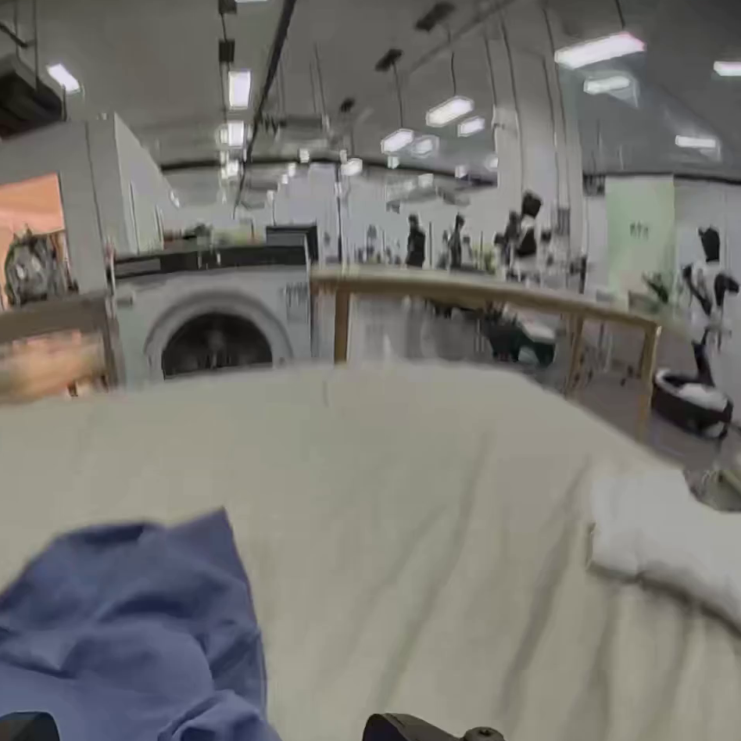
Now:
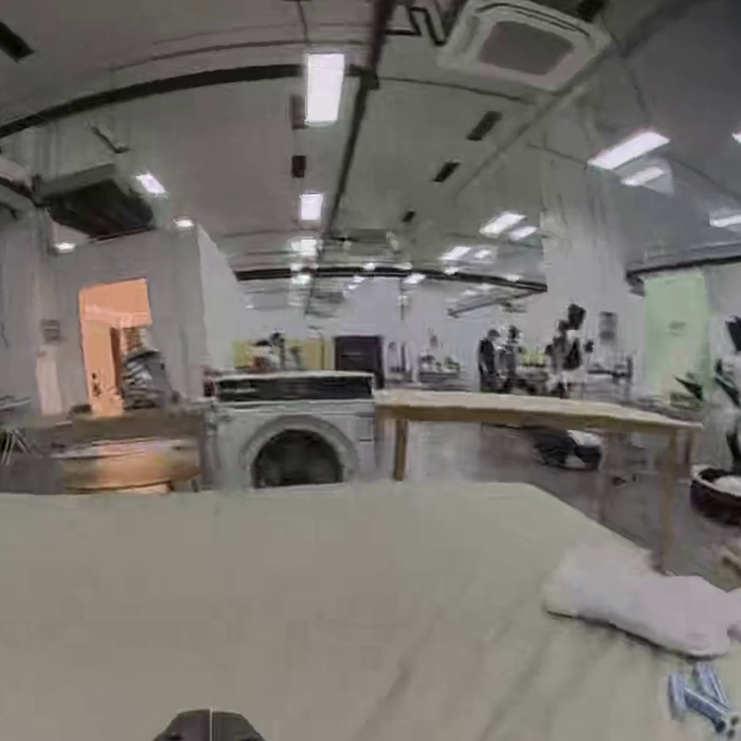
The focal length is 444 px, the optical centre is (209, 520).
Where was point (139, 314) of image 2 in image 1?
[51, 214]
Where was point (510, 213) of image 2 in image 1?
[458, 102]
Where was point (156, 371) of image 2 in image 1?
[47, 258]
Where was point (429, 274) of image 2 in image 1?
[368, 164]
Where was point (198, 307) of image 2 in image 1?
[117, 203]
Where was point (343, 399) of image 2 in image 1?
[269, 271]
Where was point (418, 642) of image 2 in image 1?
[403, 648]
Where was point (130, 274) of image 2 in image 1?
[40, 172]
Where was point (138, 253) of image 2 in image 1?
[48, 149]
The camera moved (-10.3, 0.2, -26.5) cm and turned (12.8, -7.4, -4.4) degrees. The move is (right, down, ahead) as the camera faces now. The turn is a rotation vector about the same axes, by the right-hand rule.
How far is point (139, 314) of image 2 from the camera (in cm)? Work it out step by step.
Same point in image 1: (51, 214)
Lens distortion: too large to triangulate
Estimated depth ≈ 630.7 cm
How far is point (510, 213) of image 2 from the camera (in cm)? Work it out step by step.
Same point in image 1: (458, 102)
Lens distortion: too large to triangulate
Estimated depth ≈ 502.4 cm
